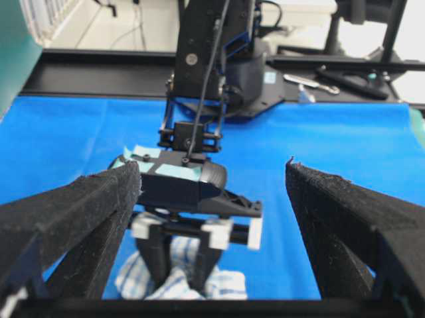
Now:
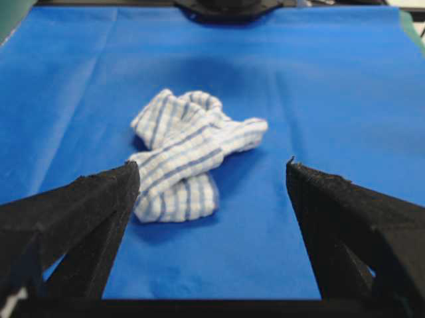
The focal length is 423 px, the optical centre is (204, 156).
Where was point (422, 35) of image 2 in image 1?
out of view
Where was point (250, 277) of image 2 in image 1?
out of view
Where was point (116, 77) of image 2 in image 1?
hidden
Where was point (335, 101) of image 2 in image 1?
hidden
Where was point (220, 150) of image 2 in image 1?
out of view
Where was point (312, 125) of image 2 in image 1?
hidden
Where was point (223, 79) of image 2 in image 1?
hidden
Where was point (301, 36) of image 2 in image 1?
[304, 139]
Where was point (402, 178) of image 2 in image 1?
out of view
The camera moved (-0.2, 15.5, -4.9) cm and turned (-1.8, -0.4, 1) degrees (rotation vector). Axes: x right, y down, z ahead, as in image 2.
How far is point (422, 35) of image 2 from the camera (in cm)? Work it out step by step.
Match in image 1: out of view, so can't triangulate
Depth by eye ≈ 73.2 cm
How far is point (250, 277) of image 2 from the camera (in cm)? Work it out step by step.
Match in image 1: out of view, so can't triangulate
Depth by eye ≈ 37.2 cm
